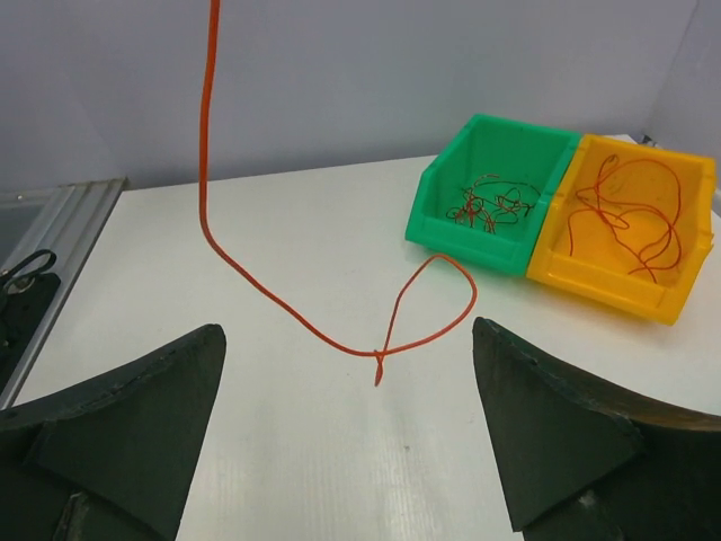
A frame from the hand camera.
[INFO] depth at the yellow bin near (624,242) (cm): 45.0
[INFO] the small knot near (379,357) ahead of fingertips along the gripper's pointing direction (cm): 10.6
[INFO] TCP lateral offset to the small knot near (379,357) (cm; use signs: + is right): +2.0
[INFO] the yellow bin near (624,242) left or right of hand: right
